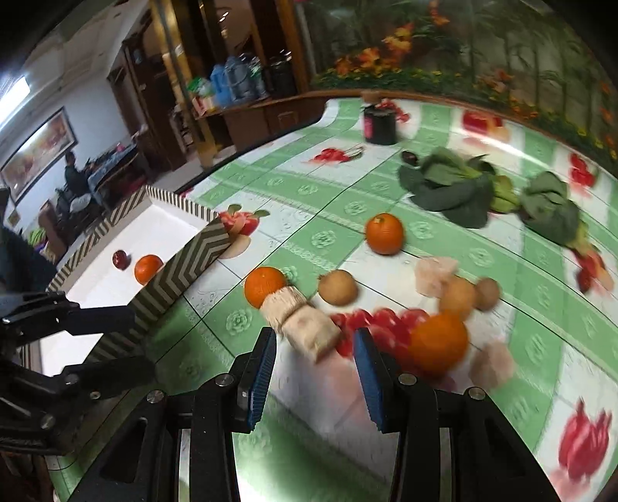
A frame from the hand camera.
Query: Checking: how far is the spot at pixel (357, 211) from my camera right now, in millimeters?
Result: Roughly 225 millimeters.
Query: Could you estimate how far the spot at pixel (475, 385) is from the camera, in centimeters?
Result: Somewhere near 10.4 centimeters.
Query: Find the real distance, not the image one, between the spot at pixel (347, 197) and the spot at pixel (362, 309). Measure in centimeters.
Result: Straight line: 13.7 centimeters.
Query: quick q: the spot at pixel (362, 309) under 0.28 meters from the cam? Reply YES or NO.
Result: YES
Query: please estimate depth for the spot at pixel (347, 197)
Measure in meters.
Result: Depth: 0.242 meters.
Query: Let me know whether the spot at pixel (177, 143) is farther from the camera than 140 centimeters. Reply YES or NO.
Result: YES
